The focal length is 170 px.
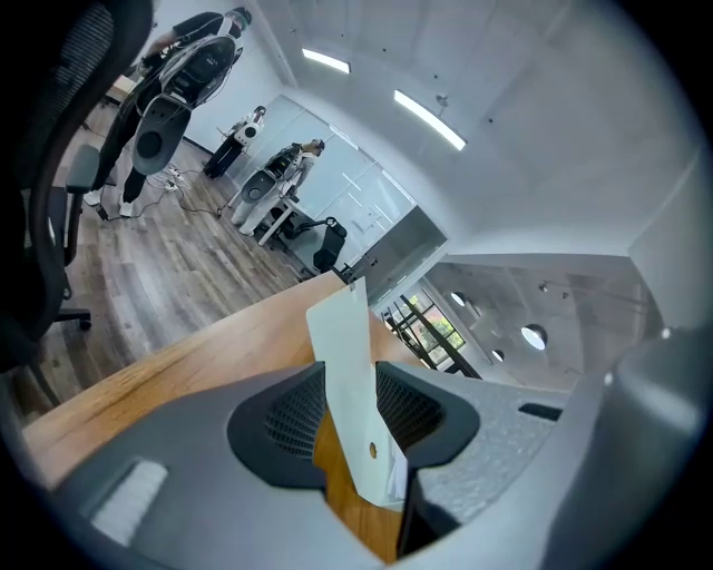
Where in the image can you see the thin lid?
(353,400)

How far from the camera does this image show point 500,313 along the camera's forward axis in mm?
4587

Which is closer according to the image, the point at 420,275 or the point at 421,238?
the point at 420,275

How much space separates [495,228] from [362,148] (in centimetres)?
275.6

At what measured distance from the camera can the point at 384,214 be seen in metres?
2.906

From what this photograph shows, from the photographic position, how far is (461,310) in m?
5.532

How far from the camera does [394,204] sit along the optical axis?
2864mm

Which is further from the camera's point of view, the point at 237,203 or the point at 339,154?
the point at 339,154

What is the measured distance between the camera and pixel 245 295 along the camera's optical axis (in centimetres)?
130.8

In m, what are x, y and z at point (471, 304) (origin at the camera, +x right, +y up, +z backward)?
(3.775, -0.750, -4.658)

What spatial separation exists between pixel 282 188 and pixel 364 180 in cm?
161.1

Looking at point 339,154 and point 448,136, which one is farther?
point 339,154

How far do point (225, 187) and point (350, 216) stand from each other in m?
2.494

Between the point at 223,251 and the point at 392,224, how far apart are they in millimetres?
2627

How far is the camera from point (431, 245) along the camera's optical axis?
3.483 m

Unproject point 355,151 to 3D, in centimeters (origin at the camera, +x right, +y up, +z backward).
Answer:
(5.0, 248.0, -273.7)

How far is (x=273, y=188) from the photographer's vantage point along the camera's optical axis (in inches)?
72.27

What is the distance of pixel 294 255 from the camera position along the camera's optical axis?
3.001 metres
